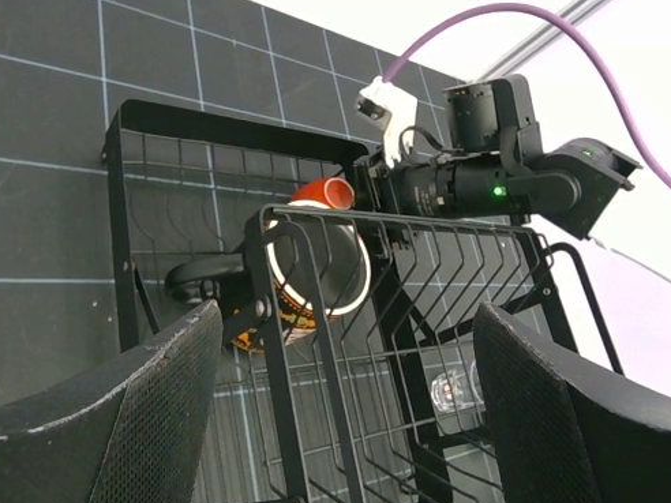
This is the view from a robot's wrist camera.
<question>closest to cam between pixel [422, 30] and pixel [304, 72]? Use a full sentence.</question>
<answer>Comparing pixel [422, 30] with pixel [304, 72], the nearer to the camera is pixel [304, 72].</answer>
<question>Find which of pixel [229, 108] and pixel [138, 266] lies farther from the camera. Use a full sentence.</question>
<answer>Between pixel [229, 108] and pixel [138, 266], the more distant from the lens is pixel [229, 108].</answer>
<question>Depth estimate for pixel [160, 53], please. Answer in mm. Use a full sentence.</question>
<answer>The camera is separated from pixel [160, 53] by 599mm.</answer>
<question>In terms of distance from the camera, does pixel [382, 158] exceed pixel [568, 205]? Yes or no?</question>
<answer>Yes</answer>
